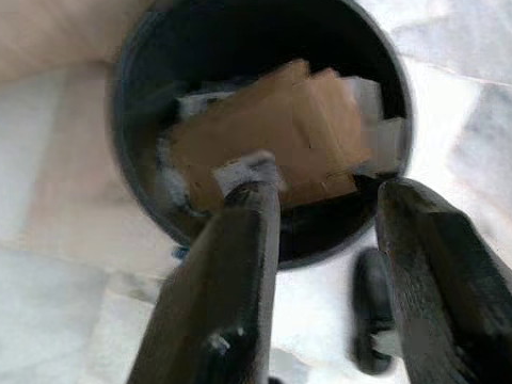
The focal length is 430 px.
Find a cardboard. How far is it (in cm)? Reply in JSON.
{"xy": [298, 116], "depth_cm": 45.6}
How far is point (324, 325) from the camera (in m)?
0.648
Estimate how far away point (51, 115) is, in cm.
59.1
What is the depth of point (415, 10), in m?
0.763
